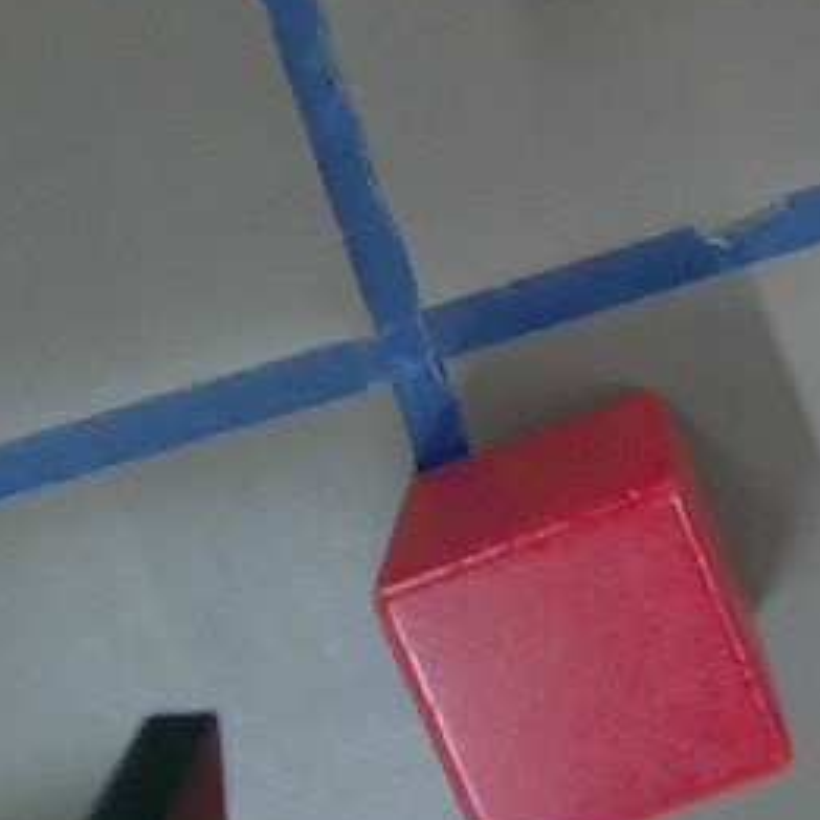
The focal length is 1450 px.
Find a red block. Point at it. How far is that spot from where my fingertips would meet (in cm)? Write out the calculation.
Where the fingertips would meet: at (660, 746), depth ~ 16.0 cm
Red block: at (560, 611), depth ~ 21.2 cm
Forward = object depth - fingertip depth = 21.2 - 16.0 = 5.2 cm
Right of the fingertips ~ -1.1 cm
Down from the fingertips ~ 0.0 cm
Distance = sqrt(forward**2 + right**2 + down**2) = sqrt(5.2**2 + (-1.1)**2 + 0.0**2) = 5.3 cm
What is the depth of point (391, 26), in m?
0.25
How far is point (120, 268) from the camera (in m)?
0.26
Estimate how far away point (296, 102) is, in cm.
25.0
